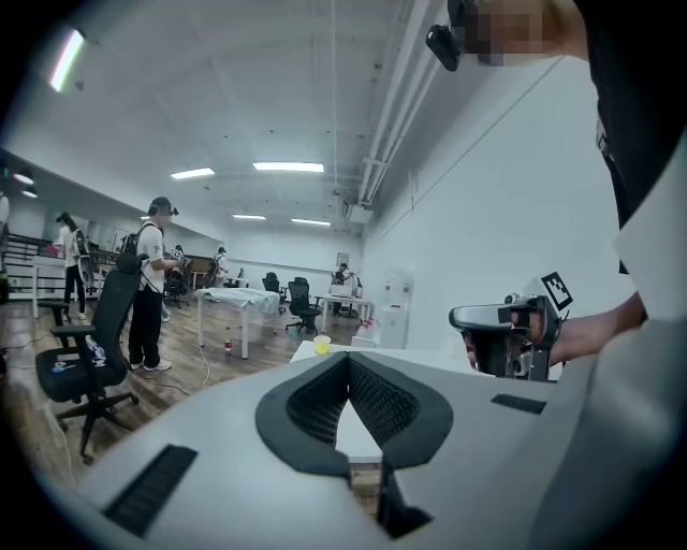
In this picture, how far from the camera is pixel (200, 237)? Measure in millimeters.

4400mm

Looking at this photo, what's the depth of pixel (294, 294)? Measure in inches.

125.4in

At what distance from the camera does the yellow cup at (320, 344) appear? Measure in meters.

0.666m

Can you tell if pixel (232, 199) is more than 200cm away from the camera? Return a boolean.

True

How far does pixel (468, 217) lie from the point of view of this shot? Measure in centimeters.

93.8cm

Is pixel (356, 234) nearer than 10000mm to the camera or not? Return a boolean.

True

